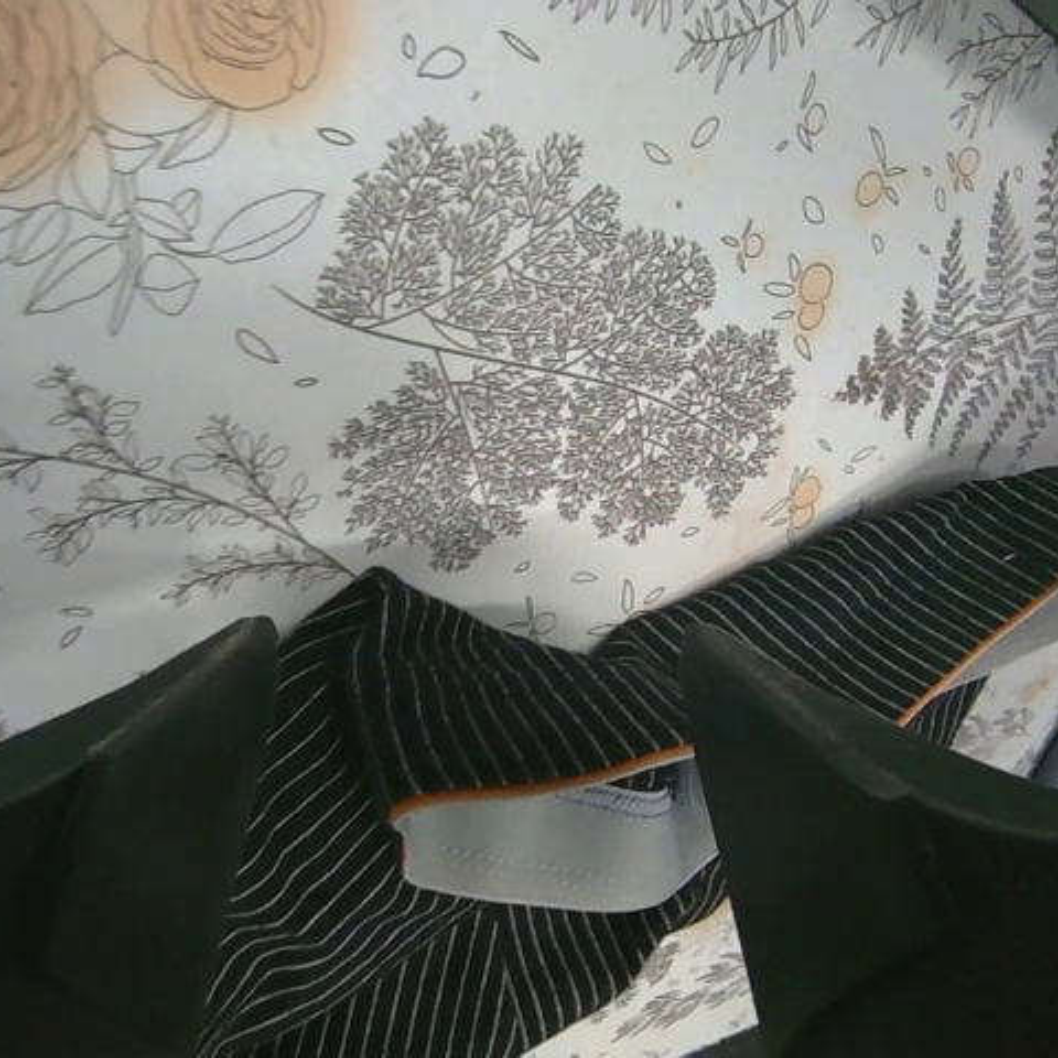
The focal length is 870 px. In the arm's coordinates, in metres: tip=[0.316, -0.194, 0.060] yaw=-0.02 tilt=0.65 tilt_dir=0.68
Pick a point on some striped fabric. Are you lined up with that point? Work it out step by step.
Striped fabric: at (417, 706)
Spot straight below the gripper: (380, 544)
Gap right in the image ~ -0.007 m (measured in the arm's xy plane; from this camera angle, the point appears right of the landing spot)
Gap up in the image ~ -0.018 m
Image right, in the arm's axes = (cos(yaw), sin(yaw)) = (cos(-0.02), sin(-0.02)) = (1.000, -0.020)
Image up, in the arm's axes = (-sin(yaw), cos(yaw)) = (0.020, 1.000)
Move = gap right * image right + gap up * image up = -0.007 * (1.000, -0.020) + (-0.018) * (0.020, 1.000) = (-0.007, -0.018) m
New position = tip + move = (0.316, -0.194) + (-0.007, -0.018) = (0.309, -0.212) m
Distance to move = sqrt((-0.007)**2 + (-0.018)**2) = 0.019 m
Lined up (within 0.02 m)? 0.019 < 0.02, so yes
